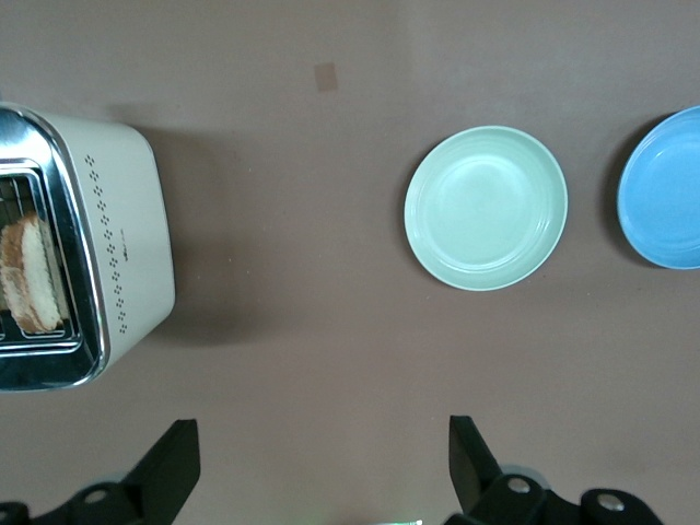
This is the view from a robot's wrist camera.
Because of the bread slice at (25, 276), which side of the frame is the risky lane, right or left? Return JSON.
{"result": "left"}
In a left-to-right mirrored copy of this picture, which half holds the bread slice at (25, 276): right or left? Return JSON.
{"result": "right"}
